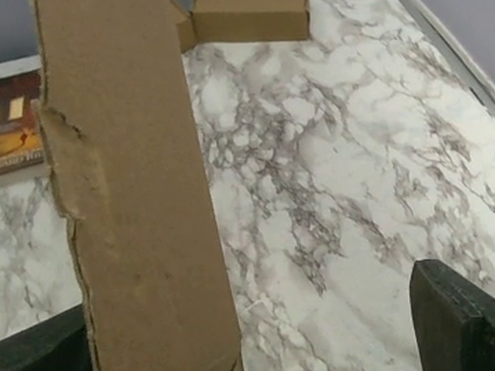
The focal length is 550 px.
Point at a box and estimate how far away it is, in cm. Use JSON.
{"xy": [235, 7], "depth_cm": 83.7}
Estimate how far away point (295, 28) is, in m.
0.853
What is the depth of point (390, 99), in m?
0.789
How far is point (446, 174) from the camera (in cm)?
70.7
